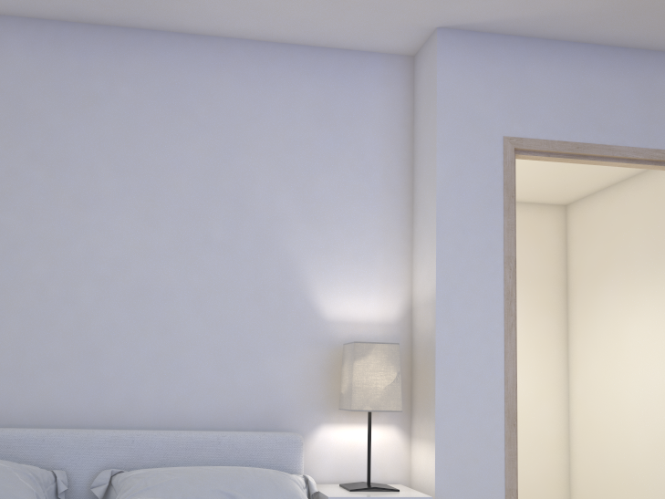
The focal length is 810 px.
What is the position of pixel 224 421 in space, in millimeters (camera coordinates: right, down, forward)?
(-443, 710, 3278)

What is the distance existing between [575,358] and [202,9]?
4216mm

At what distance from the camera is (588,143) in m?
3.51

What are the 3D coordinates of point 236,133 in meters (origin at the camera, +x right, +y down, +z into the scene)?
(-0.41, -0.50, 3.49)

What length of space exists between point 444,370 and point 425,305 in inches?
11.9

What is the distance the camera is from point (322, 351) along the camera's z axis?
3.42 m

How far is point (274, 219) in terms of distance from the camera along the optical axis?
347 centimetres

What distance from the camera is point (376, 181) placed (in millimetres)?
3595

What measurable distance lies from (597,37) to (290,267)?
163cm

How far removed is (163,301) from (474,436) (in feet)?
4.50

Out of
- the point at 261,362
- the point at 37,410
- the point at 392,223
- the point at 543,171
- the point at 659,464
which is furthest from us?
the point at 543,171

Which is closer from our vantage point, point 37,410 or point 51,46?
point 37,410

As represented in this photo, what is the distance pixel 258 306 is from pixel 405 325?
648 mm

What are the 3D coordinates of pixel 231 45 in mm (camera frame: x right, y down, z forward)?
(-441, -885, 3551)

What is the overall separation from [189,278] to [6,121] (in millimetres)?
978

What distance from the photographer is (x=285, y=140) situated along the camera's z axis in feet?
11.6

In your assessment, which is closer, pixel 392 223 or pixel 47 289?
pixel 47 289

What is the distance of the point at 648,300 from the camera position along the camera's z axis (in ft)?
17.8

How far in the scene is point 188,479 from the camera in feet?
9.10

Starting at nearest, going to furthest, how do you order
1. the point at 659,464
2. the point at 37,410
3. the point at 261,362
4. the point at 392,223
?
the point at 37,410
the point at 261,362
the point at 392,223
the point at 659,464

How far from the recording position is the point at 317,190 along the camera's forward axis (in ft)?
11.6

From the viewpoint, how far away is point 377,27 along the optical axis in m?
3.45

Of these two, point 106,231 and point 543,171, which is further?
point 543,171
